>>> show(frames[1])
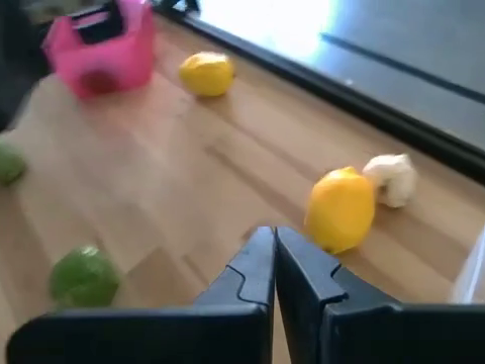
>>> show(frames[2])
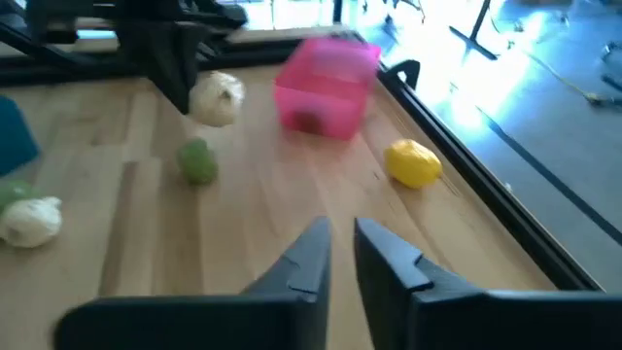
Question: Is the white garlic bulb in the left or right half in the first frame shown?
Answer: Right.

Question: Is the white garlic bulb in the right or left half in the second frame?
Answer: Left.

